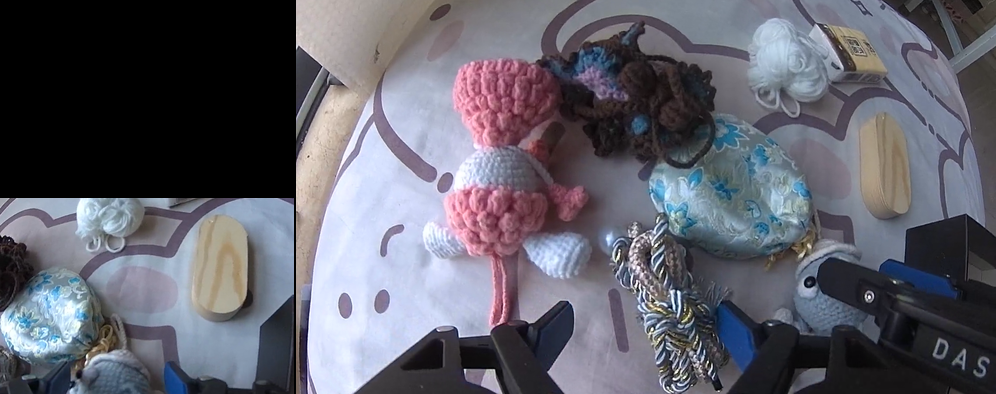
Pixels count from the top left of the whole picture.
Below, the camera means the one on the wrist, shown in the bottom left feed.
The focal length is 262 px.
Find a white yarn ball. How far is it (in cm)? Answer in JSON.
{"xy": [110, 213], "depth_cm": 22.2}
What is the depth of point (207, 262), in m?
0.200
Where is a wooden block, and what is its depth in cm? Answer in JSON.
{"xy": [222, 266], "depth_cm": 19.6}
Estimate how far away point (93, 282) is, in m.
0.241
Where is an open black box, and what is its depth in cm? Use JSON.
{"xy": [275, 339], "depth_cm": 15.0}
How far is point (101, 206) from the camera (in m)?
0.219
